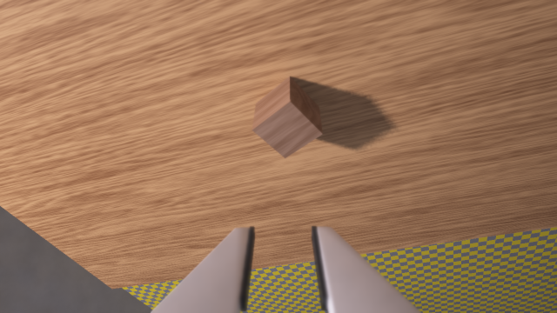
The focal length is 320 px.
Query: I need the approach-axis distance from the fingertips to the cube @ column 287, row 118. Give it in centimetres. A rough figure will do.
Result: 12 centimetres
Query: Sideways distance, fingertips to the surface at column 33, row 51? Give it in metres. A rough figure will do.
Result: left 0.17 metres
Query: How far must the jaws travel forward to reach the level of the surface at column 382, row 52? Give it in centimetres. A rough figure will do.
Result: 14 centimetres
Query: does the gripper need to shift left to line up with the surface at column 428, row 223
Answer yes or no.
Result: no
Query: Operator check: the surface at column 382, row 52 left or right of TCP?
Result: right
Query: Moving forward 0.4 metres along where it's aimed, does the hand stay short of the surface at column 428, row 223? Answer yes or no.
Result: no
